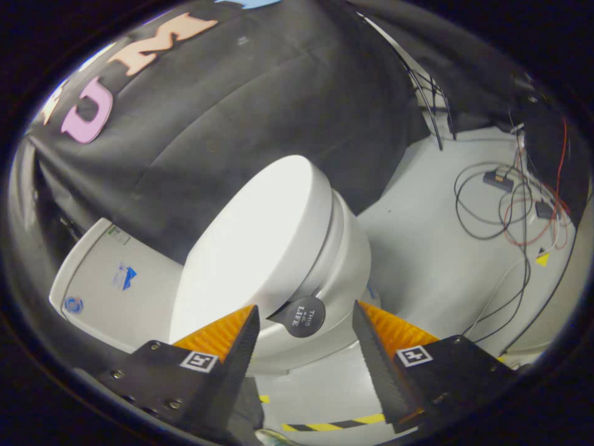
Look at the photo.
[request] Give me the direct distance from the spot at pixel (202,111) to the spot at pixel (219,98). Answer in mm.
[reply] 69 millimeters
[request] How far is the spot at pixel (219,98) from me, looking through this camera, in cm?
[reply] 46.4 centimeters
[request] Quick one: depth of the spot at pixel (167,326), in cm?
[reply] 30.0 centimeters
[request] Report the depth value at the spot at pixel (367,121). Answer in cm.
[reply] 57.8 centimeters
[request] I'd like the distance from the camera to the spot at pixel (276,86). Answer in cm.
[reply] 47.0 centimeters
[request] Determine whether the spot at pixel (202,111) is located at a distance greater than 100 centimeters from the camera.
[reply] No
